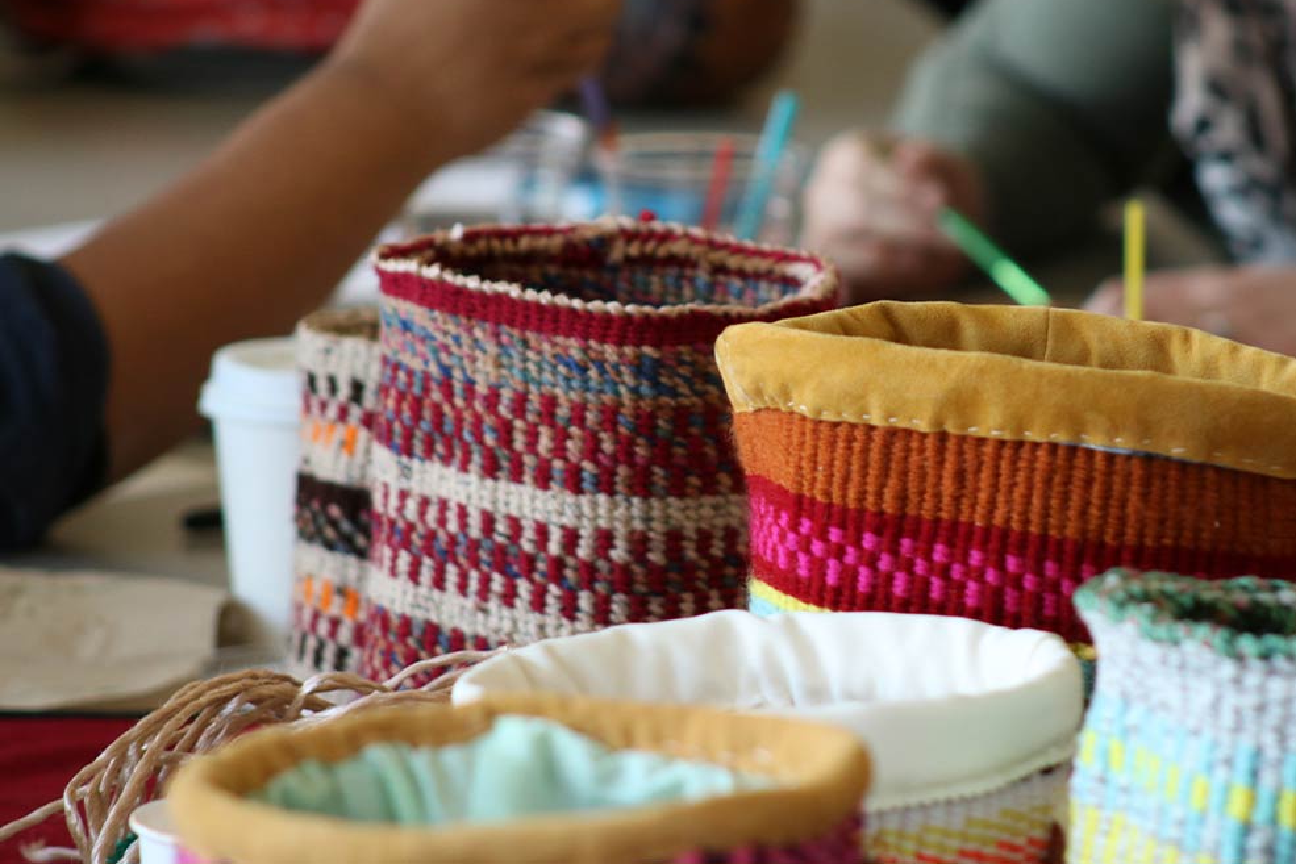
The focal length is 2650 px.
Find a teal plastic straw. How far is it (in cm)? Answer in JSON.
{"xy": [767, 163], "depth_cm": 128.7}
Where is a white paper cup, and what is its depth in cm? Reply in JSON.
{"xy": [258, 475], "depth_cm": 93.7}
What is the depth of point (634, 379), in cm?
73.8
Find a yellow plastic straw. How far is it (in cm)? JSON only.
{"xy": [1134, 259], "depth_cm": 105.4}
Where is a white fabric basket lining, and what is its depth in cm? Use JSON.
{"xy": [837, 677], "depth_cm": 63.8}
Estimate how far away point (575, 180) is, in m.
1.35
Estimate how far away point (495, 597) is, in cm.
76.2
